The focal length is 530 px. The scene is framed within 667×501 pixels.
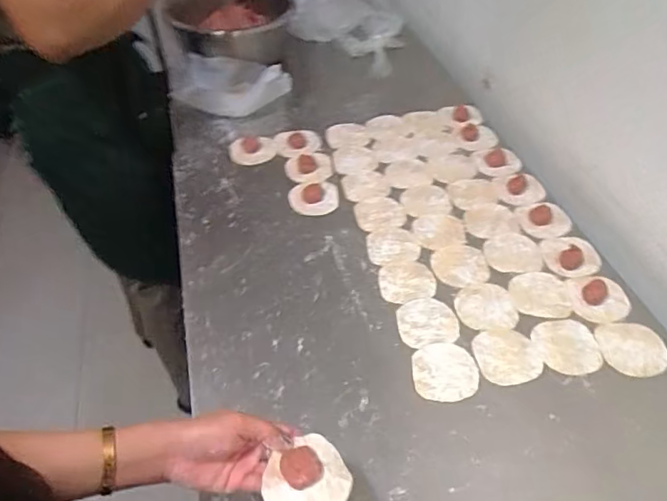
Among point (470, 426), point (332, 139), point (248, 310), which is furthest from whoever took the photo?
point (332, 139)

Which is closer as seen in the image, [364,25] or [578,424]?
[578,424]

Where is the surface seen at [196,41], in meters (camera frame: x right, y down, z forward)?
(-0.310, -0.472, 1.206)

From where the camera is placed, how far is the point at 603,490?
1.812 ft

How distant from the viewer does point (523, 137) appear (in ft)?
3.392

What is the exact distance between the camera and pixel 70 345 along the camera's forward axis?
5.386 ft

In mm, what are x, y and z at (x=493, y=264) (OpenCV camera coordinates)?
(236, 21, 779)

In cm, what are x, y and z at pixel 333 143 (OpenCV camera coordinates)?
(0.0, -20.4, 100.8)

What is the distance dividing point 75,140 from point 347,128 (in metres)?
0.564

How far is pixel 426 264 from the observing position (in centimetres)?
77.6

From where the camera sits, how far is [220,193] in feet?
3.018

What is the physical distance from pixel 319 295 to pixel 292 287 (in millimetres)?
40

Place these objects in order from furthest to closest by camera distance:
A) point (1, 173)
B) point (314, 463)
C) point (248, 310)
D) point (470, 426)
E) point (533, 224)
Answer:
point (1, 173) > point (533, 224) > point (248, 310) > point (470, 426) > point (314, 463)

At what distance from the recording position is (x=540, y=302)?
2.356ft

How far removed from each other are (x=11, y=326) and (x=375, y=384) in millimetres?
1411

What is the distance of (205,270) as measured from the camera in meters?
0.779

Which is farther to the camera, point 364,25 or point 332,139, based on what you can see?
point 364,25

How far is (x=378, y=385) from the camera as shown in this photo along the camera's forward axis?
0.639m

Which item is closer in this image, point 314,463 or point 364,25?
point 314,463

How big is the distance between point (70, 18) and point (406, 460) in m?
0.756

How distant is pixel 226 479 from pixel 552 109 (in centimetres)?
83.1

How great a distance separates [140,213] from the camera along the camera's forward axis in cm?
121.9

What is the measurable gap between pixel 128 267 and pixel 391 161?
70.7cm
